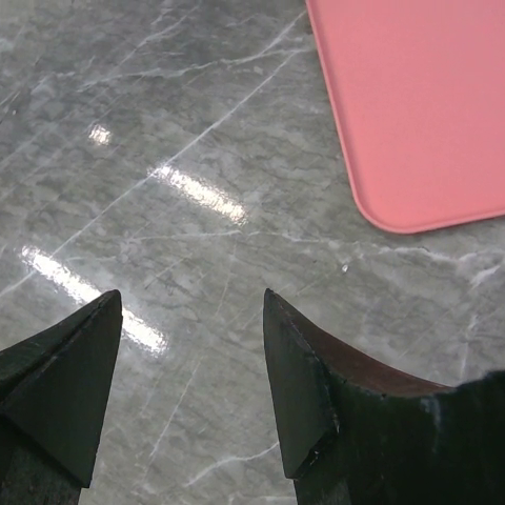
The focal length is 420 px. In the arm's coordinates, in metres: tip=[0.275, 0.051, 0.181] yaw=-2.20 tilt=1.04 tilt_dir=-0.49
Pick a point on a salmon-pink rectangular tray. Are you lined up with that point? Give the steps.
Salmon-pink rectangular tray: pixel (429, 78)
Going straight down, the gripper lands at: (253, 307)
Error right in the image: about 0.134 m
Error up in the image: about 0.167 m
Image right, in the arm's axes = (cos(yaw), sin(yaw)) = (cos(-2.20), sin(-2.20)) = (-0.589, -0.808)
Image up, in the arm's axes = (-sin(yaw), cos(yaw)) = (0.808, -0.589)
Move = error right * image right + error up * image up = 0.134 * (-0.589, -0.808) + 0.167 * (0.808, -0.589) = (0.056, -0.207) m
Target = tip + move = (0.275, 0.051) + (0.056, -0.207) = (0.331, -0.156) m
Length of the move = sqrt(0.056^2 + (-0.207)^2) = 0.214 m
Lined up (within 0.02 m)? 0.214 >= 0.02, so no
